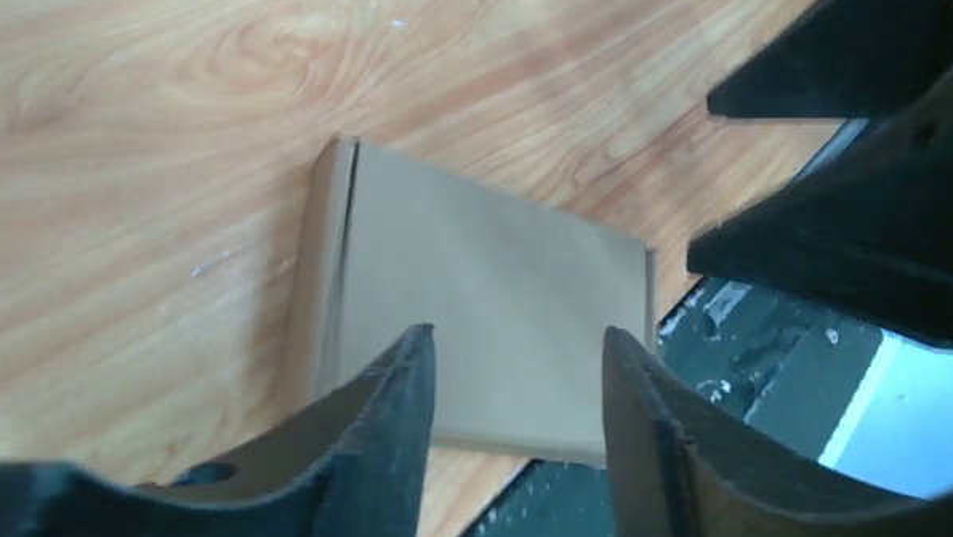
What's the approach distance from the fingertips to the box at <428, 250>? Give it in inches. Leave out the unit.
2

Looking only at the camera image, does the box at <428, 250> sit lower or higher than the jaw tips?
higher

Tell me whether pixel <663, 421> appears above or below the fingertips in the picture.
below

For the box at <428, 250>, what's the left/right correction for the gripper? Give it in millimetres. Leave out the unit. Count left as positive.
+28

